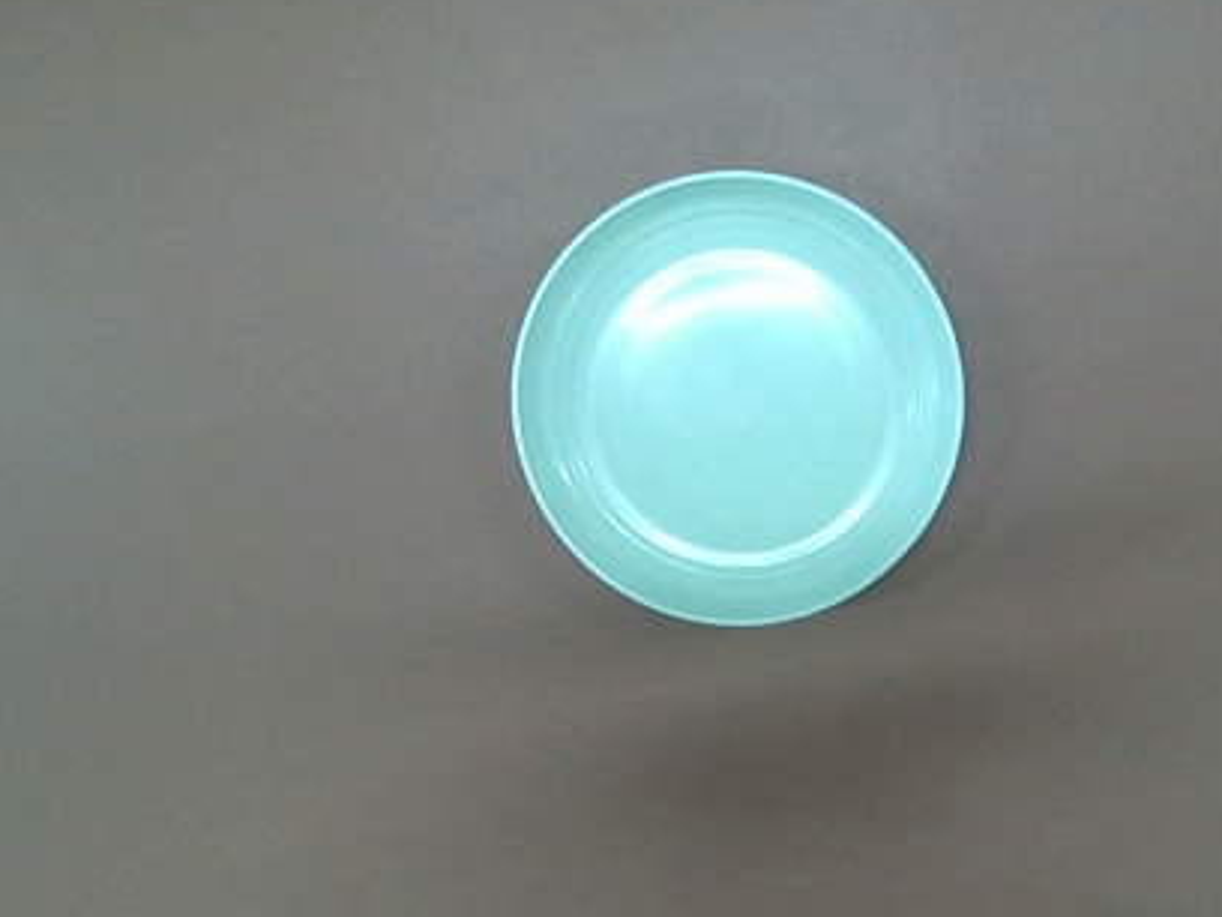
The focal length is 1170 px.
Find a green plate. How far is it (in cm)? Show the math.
Position in the image: (735, 376)
Endpoints: (738, 172), (738, 624)
Apparent size = 624 - 172 = 452 px
Actual size ≈ 19.8 cm
Depth = focal length · actual size / apparent size = 1170 · 19.8 / 452 = 51.3 cm
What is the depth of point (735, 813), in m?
0.567
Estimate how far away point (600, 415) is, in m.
0.528
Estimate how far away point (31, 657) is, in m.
0.560
